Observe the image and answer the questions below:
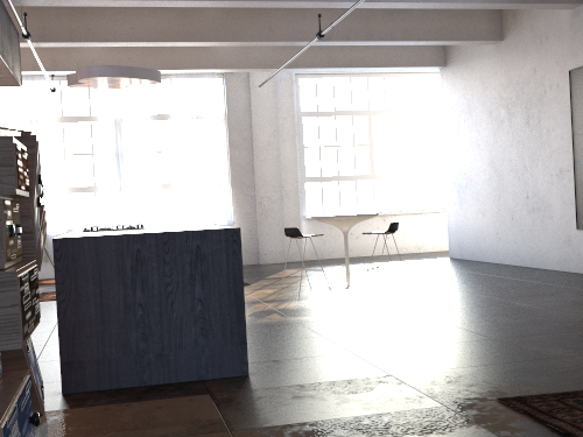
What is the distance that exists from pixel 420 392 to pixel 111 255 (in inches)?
85.6

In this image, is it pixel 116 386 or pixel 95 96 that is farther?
pixel 95 96

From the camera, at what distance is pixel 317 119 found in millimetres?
21132

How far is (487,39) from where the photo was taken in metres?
15.6

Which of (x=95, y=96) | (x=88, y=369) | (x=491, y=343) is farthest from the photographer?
(x=95, y=96)

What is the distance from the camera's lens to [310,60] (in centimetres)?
1802

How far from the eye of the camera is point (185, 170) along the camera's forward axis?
20.4 m

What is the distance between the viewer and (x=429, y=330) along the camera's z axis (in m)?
8.44

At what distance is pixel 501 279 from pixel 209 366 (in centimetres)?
719

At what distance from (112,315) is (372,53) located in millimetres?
12331

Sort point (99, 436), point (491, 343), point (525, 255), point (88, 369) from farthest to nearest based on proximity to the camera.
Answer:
point (525, 255) > point (491, 343) > point (88, 369) > point (99, 436)

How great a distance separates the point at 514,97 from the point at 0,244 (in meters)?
13.8

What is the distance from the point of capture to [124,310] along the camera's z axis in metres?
6.68

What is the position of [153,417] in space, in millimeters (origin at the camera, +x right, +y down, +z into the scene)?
(-718, 1054, 5615)

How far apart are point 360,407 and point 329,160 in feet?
52.1

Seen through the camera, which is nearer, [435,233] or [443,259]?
[443,259]

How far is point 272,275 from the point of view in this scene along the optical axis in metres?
16.8

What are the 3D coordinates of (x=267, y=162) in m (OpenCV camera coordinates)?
(-0.45, -1.10, 20.56)

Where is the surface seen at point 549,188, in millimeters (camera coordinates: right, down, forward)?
(3603, -428, 14151)

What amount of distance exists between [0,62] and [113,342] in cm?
536

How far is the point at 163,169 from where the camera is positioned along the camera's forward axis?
67.2ft

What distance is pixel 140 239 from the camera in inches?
264

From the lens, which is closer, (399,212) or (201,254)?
(201,254)
